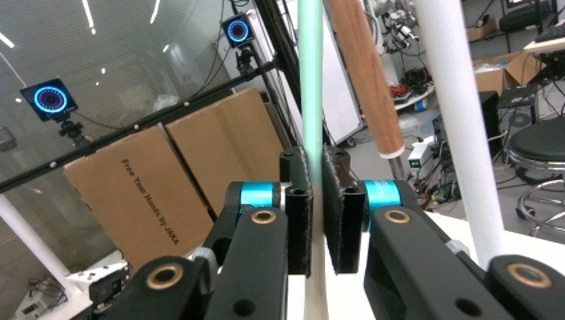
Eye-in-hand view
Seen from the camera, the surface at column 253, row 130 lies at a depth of 229 cm.
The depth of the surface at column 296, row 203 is 8 cm.
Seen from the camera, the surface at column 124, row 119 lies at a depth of 245 cm.
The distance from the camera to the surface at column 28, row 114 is 223 cm.
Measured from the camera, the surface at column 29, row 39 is 212 cm away.
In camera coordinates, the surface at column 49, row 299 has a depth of 203 cm.
